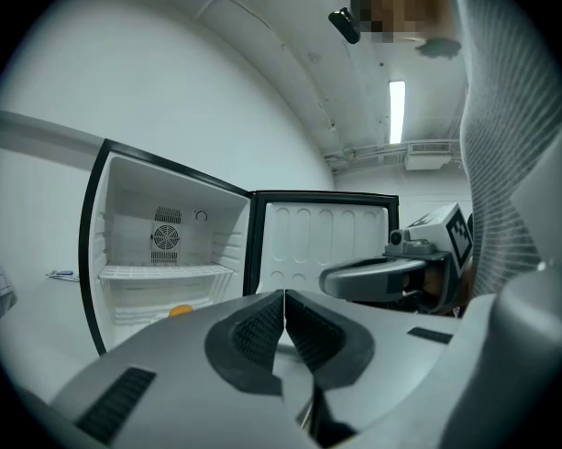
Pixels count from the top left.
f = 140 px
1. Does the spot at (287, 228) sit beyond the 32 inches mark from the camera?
no
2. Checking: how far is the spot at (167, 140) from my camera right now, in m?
0.623
